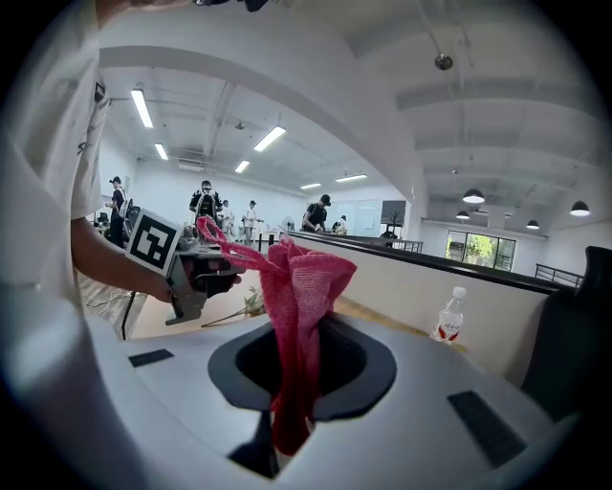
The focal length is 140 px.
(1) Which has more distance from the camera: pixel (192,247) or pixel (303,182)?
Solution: pixel (303,182)
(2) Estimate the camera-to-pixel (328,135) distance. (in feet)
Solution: 10.6
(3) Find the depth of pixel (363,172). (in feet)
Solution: 15.7
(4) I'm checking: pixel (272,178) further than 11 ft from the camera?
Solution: yes
